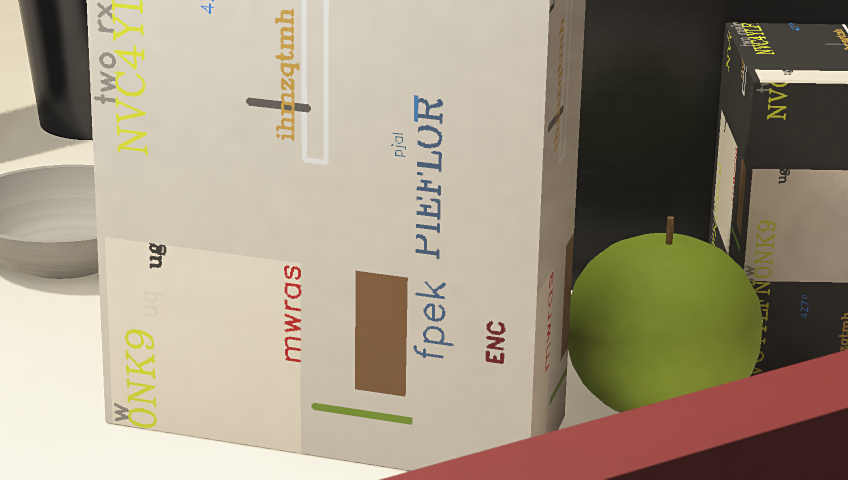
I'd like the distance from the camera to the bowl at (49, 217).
Somewhere near 928 mm.

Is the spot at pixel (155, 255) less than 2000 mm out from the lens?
yes

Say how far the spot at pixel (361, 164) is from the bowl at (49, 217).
About 274 mm.

